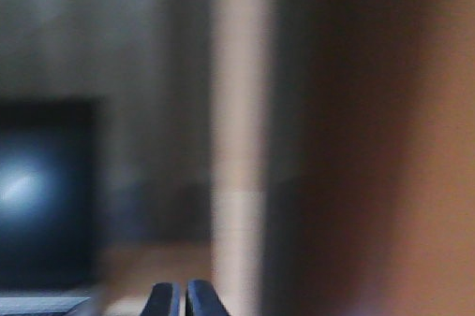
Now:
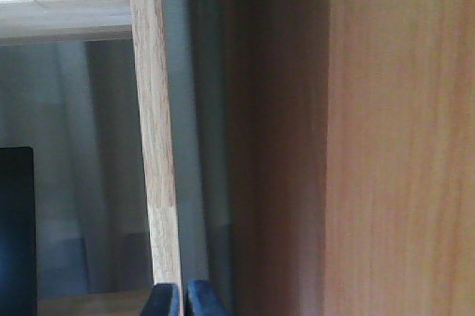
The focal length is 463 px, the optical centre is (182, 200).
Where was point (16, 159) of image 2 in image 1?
[80, 109]
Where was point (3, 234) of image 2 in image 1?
[68, 184]
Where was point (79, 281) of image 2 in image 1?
[136, 229]
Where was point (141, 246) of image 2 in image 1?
[198, 198]
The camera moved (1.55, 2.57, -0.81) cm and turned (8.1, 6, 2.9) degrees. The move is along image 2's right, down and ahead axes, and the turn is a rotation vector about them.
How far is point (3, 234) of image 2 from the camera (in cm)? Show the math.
Match in image 1: (68, 184)
Lens distortion: small
Without the rotation = (68, 184) rotated by (-8.1, -6, -2.9) degrees = (15, 258)
Disparity in y = 258 - 234 = 24 px
Pixels from centre = 258 - 200 = 58 px
Depth = (focal length × move down - pixels from centre × move ahead) / disparity = (463 × 2.57 - 58 × (-0.81)) / 24 = (1189.91 - (-46.98)) / 24 = 1236.89 / 24 = 51.5 cm
